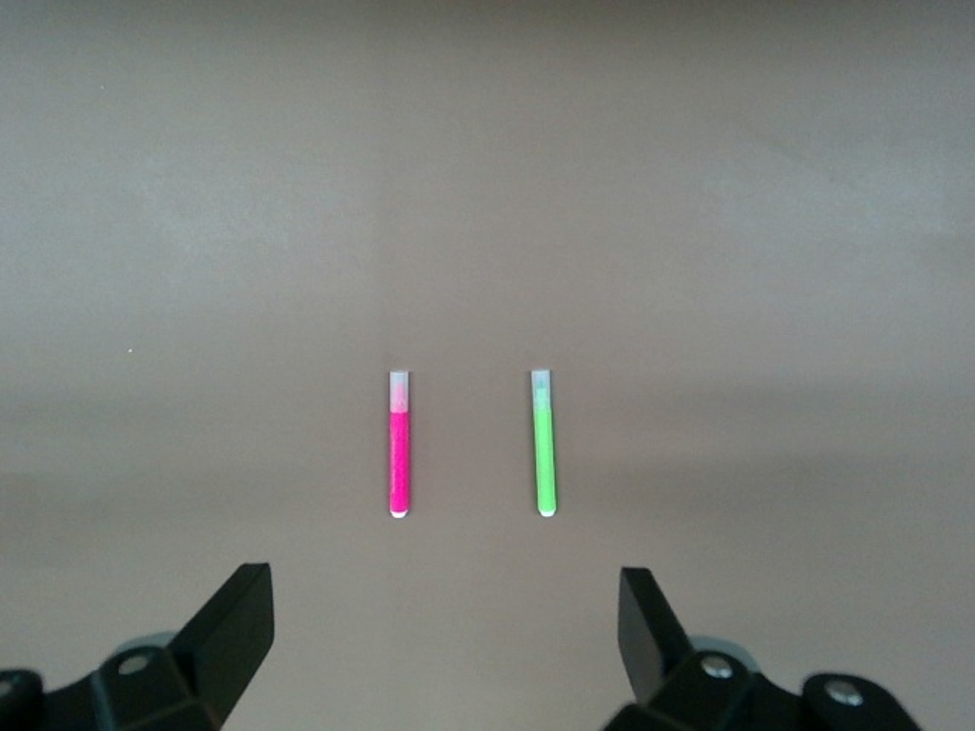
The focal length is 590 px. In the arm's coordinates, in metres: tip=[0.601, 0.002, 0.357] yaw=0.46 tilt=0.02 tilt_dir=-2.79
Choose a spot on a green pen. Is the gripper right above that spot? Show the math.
Green pen: at (540, 376)
Where the gripper would land: (483, 389)
Gap right in the picture ≈ 0.050 m
Gap up in the picture ≈ 0.010 m
Picture right, in the arm's axes = (cos(yaw), sin(yaw)) = (cos(0.46), sin(0.46)) = (0.896, 0.444)
Picture up, in the arm's axes = (-sin(yaw), cos(yaw)) = (-0.444, 0.896)
Move = gap right × picture right + gap up × picture up = 0.050 × (0.896, 0.444) + 0.010 × (-0.444, 0.896) = (0.040, 0.031) m
Goal = tip + move = (0.601, 0.002) + (0.040, 0.031) = (0.641, 0.033) m
Length of the move = √(0.040² + 0.031²) = 0.051 m
Lined up (within 0.02 m)? 0.051 ≥ 0.02, so no
